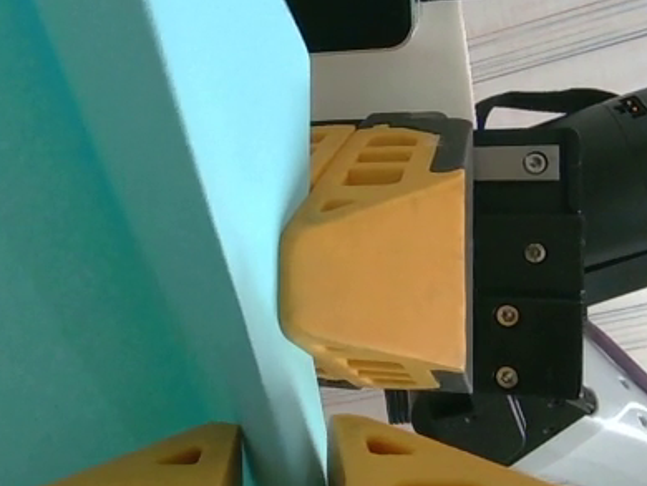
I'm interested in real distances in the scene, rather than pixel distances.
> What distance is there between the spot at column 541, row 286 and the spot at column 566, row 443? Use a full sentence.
Measured in 3D, the distance from the spot at column 541, row 286 to the spot at column 566, row 443 is 166 mm.
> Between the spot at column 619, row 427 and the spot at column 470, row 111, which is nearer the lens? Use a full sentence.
Comparing the spot at column 470, row 111 with the spot at column 619, row 427, the nearer to the camera is the spot at column 470, row 111.
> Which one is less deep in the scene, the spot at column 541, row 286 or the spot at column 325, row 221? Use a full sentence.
Of the spot at column 541, row 286 and the spot at column 325, row 221, the camera is closer to the spot at column 325, row 221.
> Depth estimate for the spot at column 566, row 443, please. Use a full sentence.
The spot at column 566, row 443 appears at a camera distance of 297 mm.
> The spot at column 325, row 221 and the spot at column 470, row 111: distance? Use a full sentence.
From the spot at column 325, row 221 to the spot at column 470, row 111 it is 96 mm.
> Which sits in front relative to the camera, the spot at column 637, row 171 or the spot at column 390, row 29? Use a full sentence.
Of the spot at column 637, row 171 and the spot at column 390, row 29, the one in front from the camera's view is the spot at column 390, row 29.
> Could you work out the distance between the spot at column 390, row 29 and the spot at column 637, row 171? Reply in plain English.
Straight-line distance, the spot at column 390, row 29 to the spot at column 637, row 171: 108 mm.
